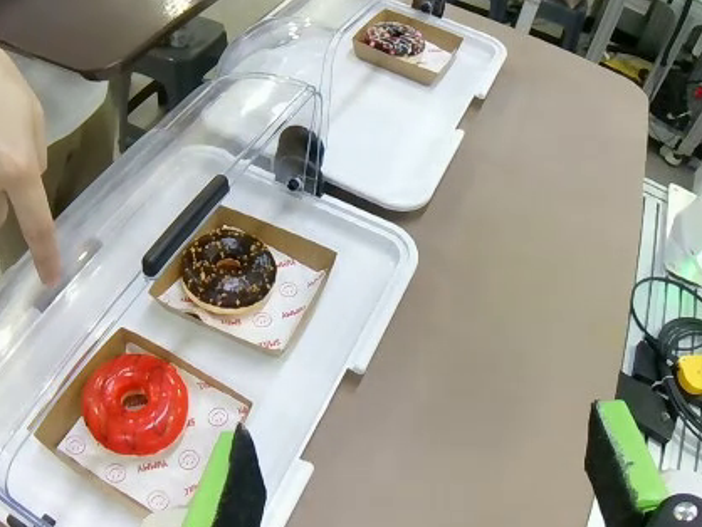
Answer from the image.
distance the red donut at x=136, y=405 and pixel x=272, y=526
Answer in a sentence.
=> Between the red donut at x=136, y=405 and pixel x=272, y=526, the distance is 6.1 inches.
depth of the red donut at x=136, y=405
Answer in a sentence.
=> The camera is separated from the red donut at x=136, y=405 by 19.4 inches.
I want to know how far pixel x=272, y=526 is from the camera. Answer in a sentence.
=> The range from the camera to pixel x=272, y=526 is 17.8 inches.
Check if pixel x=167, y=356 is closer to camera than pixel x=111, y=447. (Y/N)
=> N
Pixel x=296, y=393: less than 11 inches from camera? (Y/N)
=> N
